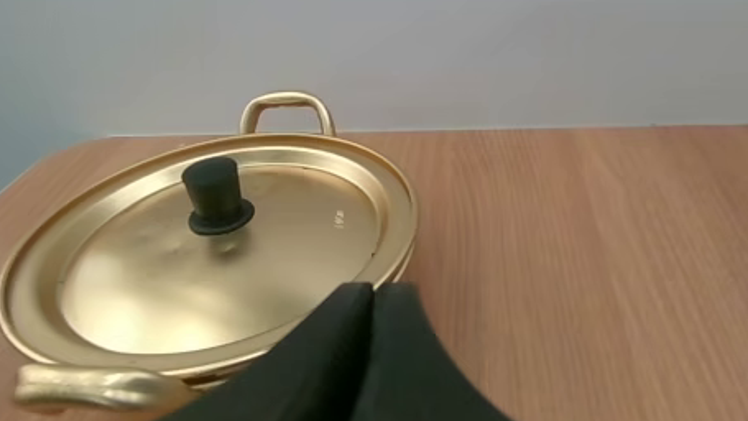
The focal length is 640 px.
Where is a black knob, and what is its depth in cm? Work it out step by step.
Location: (222, 211)
Edge pixels: (211, 158), (224, 232)
Size in pixels = √((224 - 211)² + (232 - 158)²) = 75 px
True size ≈ 3.2 cm
Distance from the camera = focal length · true size / size in pixels = 640 · 3.2 / 75 = 27.3 cm
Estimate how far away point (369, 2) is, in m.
0.46
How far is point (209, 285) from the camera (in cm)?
24.0
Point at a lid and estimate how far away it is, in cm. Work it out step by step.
Location: (189, 260)
Edge pixels: (27, 352), (382, 156)
Size in pixels = √((382 - 27)² + (352 - 156)²) = 406 px
True size ≈ 16.2 cm
Distance from the camera = focal length · true size / size in pixels = 640 · 16.2 / 406 = 25.5 cm
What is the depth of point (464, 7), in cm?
45.8
